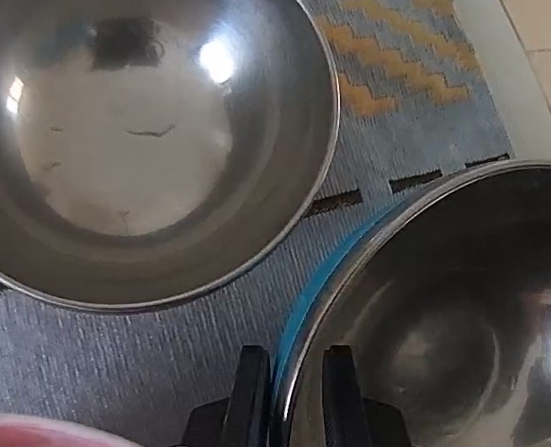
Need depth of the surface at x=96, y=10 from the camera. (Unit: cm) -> 14.6
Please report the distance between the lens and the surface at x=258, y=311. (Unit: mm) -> 185
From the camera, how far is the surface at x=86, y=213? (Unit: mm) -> 174
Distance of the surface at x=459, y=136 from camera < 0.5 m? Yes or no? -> Yes
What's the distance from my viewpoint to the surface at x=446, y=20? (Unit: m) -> 0.235
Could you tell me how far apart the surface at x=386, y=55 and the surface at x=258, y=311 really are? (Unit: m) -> 0.127
